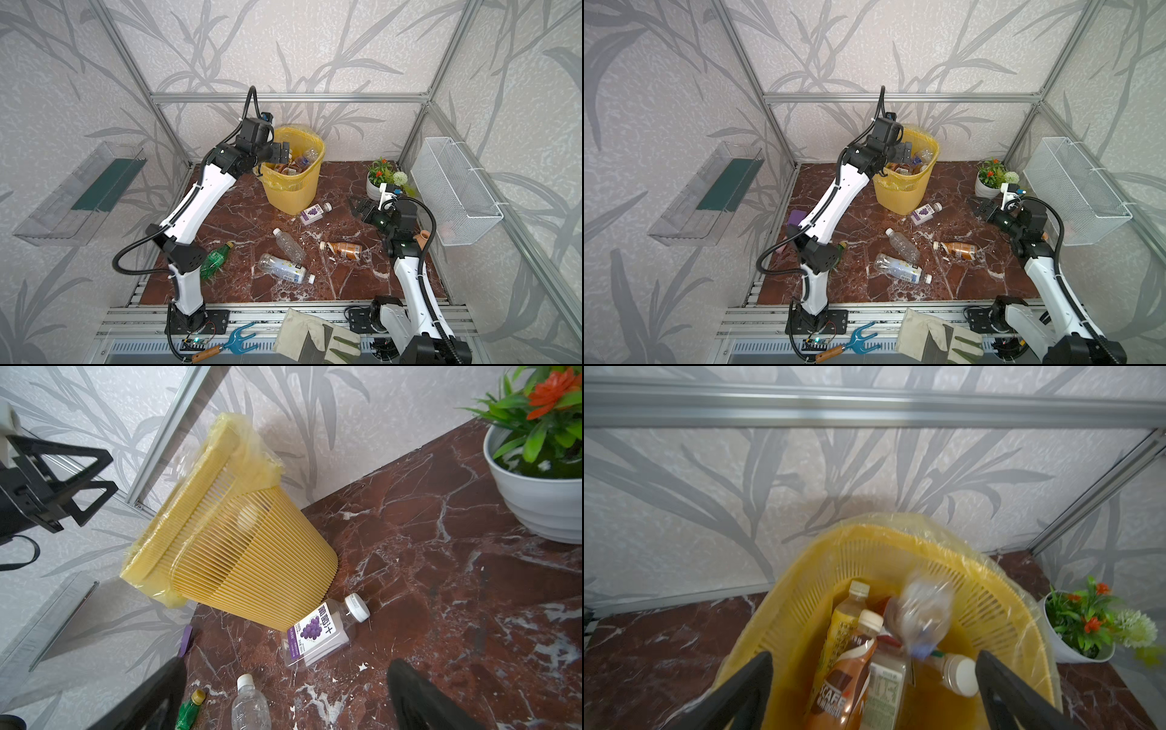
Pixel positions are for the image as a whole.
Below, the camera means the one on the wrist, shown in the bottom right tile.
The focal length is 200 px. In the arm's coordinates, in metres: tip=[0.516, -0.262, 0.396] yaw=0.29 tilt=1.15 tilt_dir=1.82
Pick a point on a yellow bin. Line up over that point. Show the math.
Yellow bin: at (993, 586)
Where the gripper would land: (857, 701)
Error right in the picture ~ 0.141 m
Error up in the picture ~ 0.089 m
Picture right, in the arm's axes = (cos(yaw), sin(yaw)) = (cos(0.29), sin(0.29)) = (0.958, 0.286)
Picture up, in the arm's axes = (-sin(yaw), cos(yaw)) = (-0.286, 0.958)
Move = error right * picture right + error up * picture up = 0.141 * (0.958, 0.286) + 0.089 * (-0.286, 0.958) = (0.110, 0.126) m
New position = tip + move = (0.516, -0.262) + (0.110, 0.126) = (0.626, -0.136) m
Length of the move = sqrt(0.110**2 + 0.126**2) = 0.167 m
Lined up to begin with (within 0.02 m)? 0.167 >= 0.02, so no
